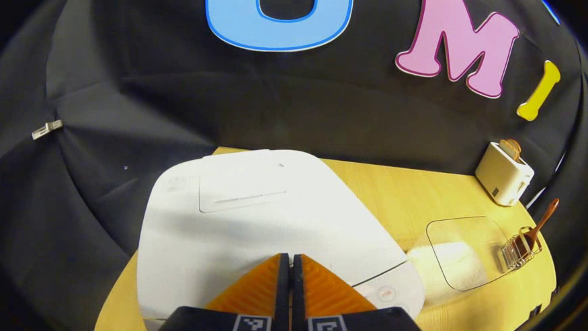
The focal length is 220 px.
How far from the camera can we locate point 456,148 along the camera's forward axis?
0.540 meters

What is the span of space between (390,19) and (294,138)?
16.53 inches

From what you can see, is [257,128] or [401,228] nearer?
[401,228]

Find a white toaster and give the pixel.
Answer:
(504, 172)

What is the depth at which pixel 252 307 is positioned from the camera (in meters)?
0.079

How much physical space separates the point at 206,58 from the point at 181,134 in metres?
0.284

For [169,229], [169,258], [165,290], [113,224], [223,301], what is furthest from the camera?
[113,224]

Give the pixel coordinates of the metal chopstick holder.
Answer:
(519,247)

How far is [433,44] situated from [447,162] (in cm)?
44.9

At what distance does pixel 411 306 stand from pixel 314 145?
0.523 metres

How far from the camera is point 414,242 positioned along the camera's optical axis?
0.399 m

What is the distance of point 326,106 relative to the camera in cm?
48.6

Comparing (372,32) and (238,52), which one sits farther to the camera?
(238,52)

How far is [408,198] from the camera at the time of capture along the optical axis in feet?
1.744

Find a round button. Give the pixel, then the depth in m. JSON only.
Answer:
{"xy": [385, 292], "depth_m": 0.123}

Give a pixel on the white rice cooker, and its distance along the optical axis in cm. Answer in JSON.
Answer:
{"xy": [259, 221], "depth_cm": 19.5}

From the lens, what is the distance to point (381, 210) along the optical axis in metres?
0.496

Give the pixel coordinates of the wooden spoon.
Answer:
(546, 216)

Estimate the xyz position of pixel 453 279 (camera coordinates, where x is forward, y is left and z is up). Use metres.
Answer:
(0.273, -0.310, -0.251)

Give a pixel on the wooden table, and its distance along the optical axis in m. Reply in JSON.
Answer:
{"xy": [393, 194], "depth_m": 0.547}

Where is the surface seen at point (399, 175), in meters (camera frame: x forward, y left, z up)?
(0.619, -0.332, -0.037)

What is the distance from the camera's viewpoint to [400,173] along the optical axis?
24.77 inches

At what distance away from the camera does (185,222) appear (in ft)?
0.609
